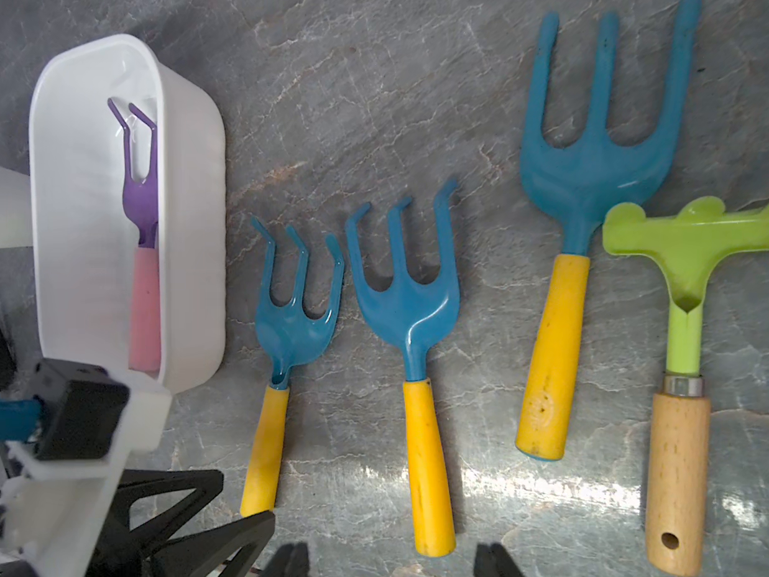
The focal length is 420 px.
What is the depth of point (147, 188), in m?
0.354
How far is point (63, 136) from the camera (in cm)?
33.4
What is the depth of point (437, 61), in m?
0.251
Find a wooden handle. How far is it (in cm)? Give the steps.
Location: (676, 505)
Edge pixels: (672, 573), (681, 397)
Apparent size = √((681 - 672)² + (573 - 397)²) = 176 px
Real size ≈ 7.8 cm
Distance = focal length · real size / apparent size = 420 · 7.8 / 176 = 18.6 cm
